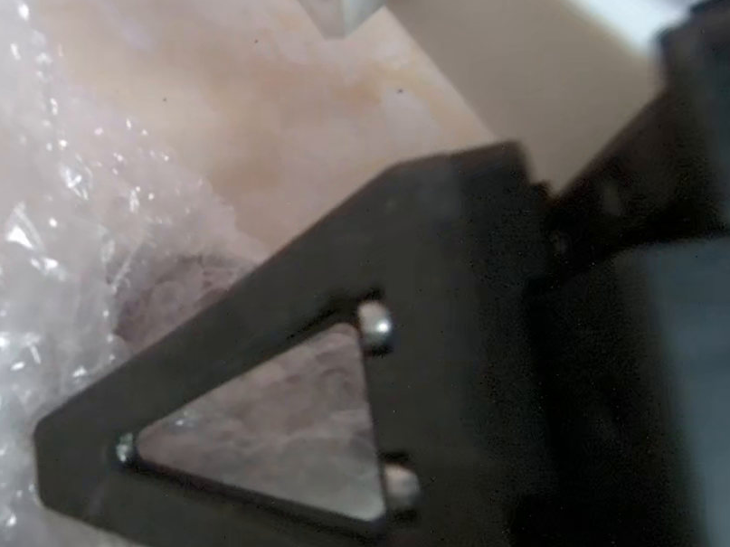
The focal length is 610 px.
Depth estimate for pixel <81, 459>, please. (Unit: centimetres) The depth is 10.0 cm.
